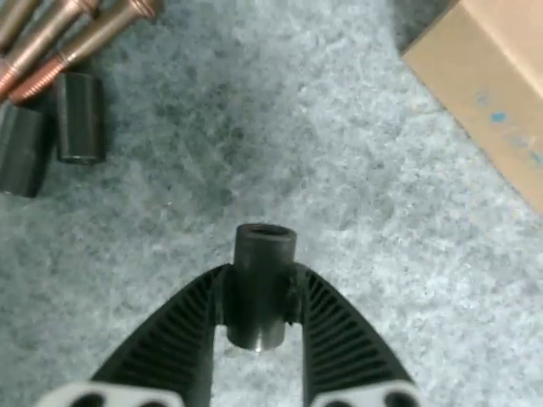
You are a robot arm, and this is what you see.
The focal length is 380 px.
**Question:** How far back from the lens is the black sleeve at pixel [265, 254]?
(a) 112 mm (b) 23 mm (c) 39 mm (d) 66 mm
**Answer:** (a)

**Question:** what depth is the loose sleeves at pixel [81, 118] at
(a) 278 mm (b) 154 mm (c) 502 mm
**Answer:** (b)

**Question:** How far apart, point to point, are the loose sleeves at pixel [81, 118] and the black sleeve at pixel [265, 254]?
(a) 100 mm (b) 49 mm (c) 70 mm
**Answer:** (a)

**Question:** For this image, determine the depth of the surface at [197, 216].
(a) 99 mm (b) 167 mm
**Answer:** (b)

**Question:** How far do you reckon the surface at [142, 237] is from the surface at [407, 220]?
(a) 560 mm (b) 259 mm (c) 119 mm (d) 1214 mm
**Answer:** (c)

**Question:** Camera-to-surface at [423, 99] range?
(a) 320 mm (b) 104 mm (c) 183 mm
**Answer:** (c)

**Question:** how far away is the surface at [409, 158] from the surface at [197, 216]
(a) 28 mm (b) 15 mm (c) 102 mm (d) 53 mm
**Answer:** (c)

